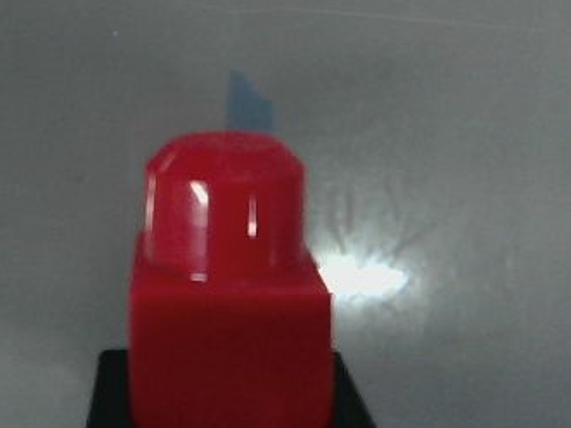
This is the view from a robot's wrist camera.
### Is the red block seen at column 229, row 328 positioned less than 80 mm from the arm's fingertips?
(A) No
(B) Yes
(B)

